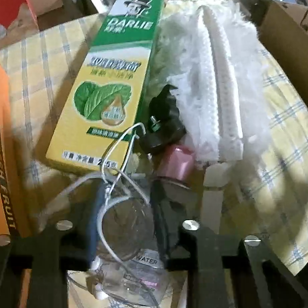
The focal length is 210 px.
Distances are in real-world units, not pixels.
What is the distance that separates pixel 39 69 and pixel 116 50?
11.0cm

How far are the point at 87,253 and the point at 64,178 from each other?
0.116m

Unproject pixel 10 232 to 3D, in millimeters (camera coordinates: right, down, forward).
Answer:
(-88, 53, 101)

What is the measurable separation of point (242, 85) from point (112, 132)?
0.113 metres

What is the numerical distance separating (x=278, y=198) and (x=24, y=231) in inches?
9.08

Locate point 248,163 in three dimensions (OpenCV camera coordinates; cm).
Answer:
(7.9, 0.9, 16.0)

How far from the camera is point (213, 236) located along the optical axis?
7.7 centimetres

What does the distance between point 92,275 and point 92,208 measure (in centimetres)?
9.6

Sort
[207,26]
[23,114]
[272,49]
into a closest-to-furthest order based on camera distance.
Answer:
[207,26], [23,114], [272,49]

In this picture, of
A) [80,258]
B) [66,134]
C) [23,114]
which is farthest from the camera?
[23,114]

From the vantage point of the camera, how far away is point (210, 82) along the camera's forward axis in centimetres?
16.3

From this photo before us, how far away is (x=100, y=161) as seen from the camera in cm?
13.2

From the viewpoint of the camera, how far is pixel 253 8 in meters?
0.359

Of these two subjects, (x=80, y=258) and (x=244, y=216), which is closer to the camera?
(x=80, y=258)

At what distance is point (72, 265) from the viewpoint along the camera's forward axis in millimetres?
64

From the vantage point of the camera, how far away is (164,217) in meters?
0.090

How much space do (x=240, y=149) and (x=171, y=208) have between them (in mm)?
85

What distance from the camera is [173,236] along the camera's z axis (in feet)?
0.263

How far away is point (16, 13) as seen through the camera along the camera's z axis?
1.148 ft

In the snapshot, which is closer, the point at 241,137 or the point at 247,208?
the point at 241,137

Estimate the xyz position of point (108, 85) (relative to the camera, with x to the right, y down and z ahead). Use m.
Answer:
(-0.035, -0.053, 0.152)

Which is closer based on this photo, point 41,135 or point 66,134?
point 66,134

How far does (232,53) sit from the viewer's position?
0.157 meters
